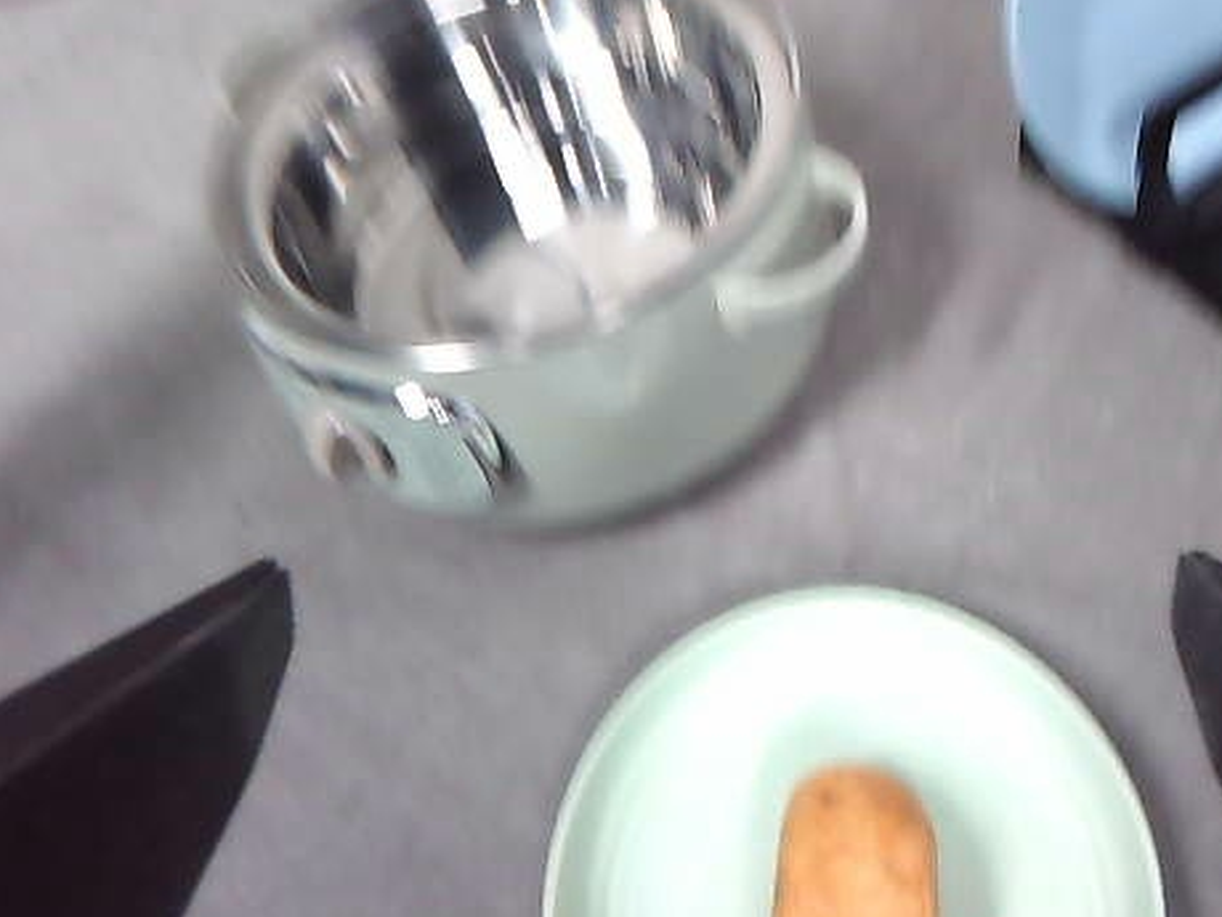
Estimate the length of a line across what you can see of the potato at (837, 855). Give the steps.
Actual size ≈ 4.9 cm
Endpoints: (779, 855), (936, 855)
Apparent size = 936 - 779 = 157 px
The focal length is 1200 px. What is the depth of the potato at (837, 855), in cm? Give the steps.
Distance = focal length × actual size / apparent size = 1200 × 4.9 / 157 = 37.5 cm
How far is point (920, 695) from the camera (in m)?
0.44
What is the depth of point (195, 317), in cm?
62.3
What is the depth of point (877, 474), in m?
0.51
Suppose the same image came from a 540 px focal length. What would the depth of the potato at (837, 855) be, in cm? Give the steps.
Distance = focal length × actual size / apparent size = 540 × 4.9 / 157 = 16.9 cm
